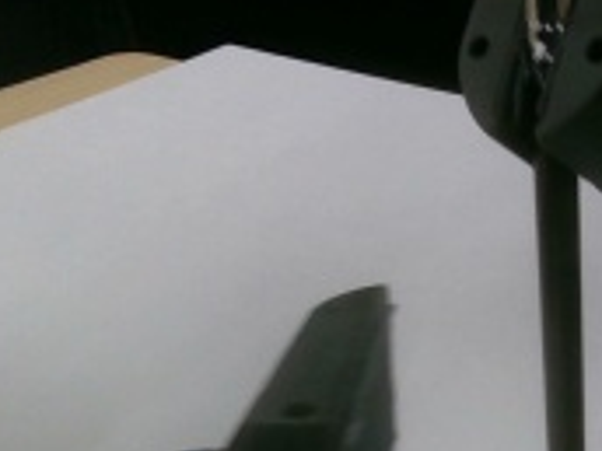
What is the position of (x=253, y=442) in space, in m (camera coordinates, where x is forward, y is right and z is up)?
(0.073, -0.004, -0.020)

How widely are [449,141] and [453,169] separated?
3.7 centimetres

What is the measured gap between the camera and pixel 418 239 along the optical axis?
0.349 meters

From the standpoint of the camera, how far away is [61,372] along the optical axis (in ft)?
0.908

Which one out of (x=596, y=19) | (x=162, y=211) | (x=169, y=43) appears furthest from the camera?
(x=169, y=43)

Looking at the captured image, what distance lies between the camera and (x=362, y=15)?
113.3cm

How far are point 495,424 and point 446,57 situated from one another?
911mm

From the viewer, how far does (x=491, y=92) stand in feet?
0.304

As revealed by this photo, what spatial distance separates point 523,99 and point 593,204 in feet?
1.007

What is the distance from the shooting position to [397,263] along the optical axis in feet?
1.080

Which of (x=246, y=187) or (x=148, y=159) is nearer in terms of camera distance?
(x=246, y=187)

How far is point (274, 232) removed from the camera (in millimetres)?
357

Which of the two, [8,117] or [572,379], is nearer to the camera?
[572,379]

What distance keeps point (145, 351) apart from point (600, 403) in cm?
16.2

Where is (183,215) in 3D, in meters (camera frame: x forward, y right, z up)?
(0.374, -0.052, 0.004)

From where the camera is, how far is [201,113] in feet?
1.592

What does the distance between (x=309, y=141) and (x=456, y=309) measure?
178 mm

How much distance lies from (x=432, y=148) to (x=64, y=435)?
0.867 ft

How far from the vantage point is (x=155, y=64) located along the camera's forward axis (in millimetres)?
622

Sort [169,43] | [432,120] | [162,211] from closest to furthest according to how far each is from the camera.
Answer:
[162,211] < [432,120] < [169,43]

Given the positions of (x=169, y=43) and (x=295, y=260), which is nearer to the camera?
(x=295, y=260)

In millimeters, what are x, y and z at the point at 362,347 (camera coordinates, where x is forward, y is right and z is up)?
(87, 7, -14)

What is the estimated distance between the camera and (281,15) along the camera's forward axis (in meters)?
1.216
